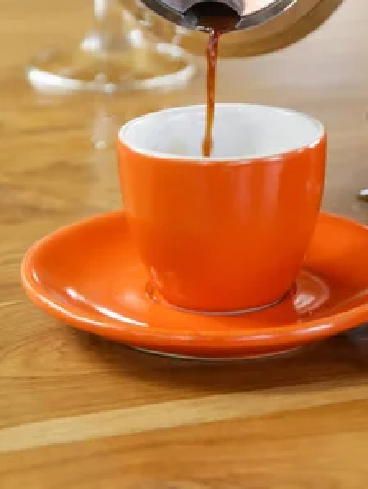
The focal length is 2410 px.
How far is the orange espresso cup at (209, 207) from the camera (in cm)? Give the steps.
Endpoints: (119, 179), (325, 179)
Actual span ≈ 6.5 cm
Apparent span = 325 - 119 = 206 px
Depth = focal length · actual span / apparent span = 2410 · 6.5 / 206 = 76.0 cm
